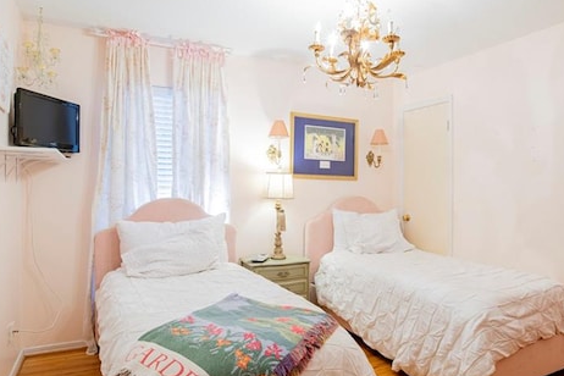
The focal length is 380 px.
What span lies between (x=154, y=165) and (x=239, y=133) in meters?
0.84

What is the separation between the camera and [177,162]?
11.2ft

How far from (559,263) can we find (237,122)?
292 centimetres

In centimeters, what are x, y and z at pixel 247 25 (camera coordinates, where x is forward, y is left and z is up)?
(302, 26, 126)

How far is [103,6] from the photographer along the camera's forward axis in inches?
110

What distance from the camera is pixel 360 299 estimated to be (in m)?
3.06

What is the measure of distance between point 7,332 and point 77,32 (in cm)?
225

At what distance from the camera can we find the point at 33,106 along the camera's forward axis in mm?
2651

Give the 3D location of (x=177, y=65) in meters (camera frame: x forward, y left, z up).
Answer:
(3.40, 0.89, 1.06)

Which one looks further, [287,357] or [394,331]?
[394,331]

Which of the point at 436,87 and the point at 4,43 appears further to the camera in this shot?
the point at 436,87

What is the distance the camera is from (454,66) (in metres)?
3.67

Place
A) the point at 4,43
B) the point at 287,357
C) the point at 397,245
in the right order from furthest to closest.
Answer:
the point at 397,245, the point at 4,43, the point at 287,357

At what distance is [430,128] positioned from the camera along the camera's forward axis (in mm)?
3918

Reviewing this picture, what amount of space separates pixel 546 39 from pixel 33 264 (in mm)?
4318

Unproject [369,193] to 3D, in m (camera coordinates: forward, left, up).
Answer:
(4.29, -0.99, -0.06)

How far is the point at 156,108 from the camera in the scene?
3.44 meters

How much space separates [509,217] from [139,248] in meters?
2.98

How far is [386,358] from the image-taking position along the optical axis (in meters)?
2.89

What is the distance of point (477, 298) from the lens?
2320 mm

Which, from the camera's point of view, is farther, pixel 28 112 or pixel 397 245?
pixel 397 245

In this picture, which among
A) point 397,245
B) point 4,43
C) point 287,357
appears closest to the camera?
point 287,357

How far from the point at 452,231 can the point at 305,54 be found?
2220 mm
